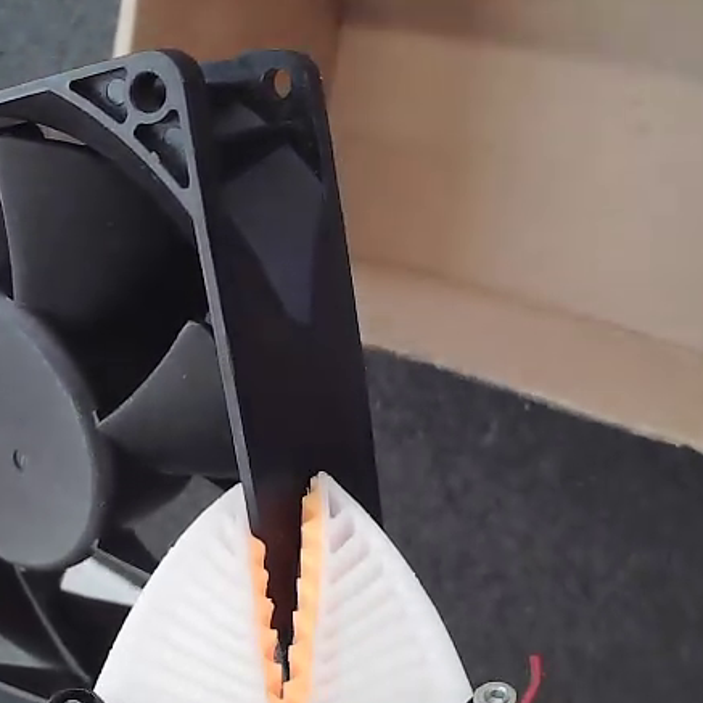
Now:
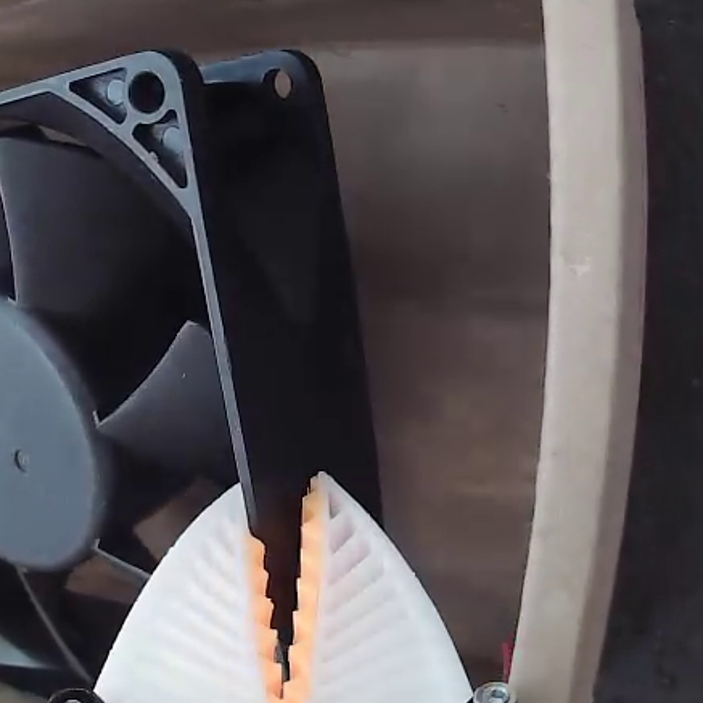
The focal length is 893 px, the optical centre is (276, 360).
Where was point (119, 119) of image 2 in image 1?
moved
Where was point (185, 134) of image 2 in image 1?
moved
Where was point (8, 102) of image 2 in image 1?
on the gripper
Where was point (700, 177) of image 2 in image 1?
out of view
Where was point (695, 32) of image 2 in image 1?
out of view
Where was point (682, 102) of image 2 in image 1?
out of view
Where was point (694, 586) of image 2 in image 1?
out of view
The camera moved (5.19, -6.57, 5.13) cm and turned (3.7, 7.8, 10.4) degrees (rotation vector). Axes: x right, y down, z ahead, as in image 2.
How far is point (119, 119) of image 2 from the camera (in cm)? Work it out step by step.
Match in image 1: it moved, so can't triangulate
Depth ≈ 12.0 cm
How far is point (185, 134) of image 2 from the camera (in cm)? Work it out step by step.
Match in image 1: it moved, so can't triangulate
Depth ≈ 11.5 cm
